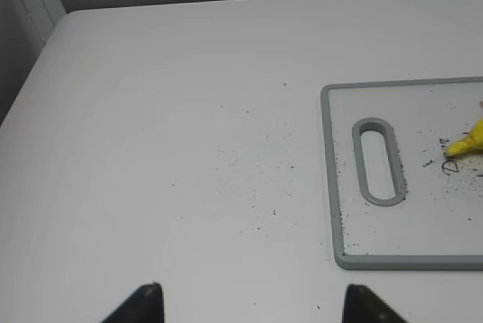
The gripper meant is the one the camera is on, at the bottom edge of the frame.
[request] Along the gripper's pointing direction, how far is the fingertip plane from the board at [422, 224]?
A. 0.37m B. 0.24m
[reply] B
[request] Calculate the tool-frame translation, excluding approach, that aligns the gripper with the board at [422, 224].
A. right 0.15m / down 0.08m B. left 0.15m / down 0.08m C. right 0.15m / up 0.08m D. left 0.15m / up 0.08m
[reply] A
